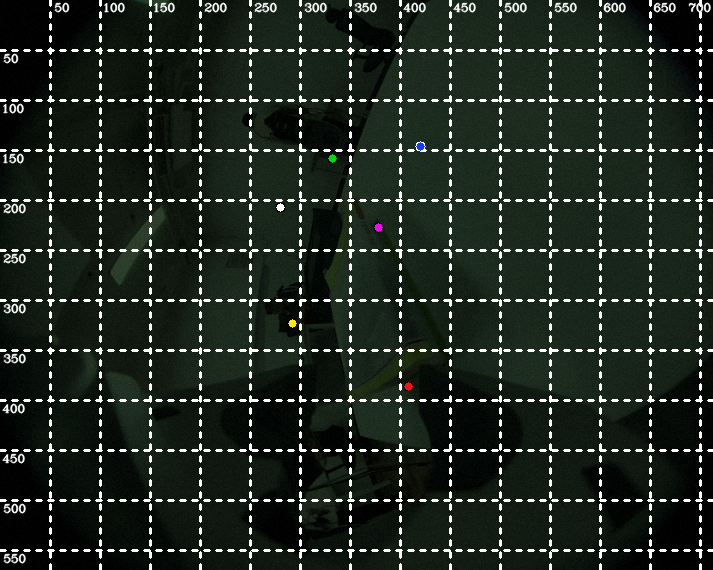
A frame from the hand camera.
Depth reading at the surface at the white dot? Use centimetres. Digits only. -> 308
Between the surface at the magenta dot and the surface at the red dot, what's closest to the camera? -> surface at the red dot
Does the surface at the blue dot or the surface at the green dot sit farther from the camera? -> surface at the green dot
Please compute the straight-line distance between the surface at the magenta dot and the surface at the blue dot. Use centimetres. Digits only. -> 14
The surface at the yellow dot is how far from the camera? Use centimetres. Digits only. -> 216
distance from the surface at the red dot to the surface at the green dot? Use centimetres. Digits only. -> 340
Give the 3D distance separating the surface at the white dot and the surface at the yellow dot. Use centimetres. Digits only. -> 242
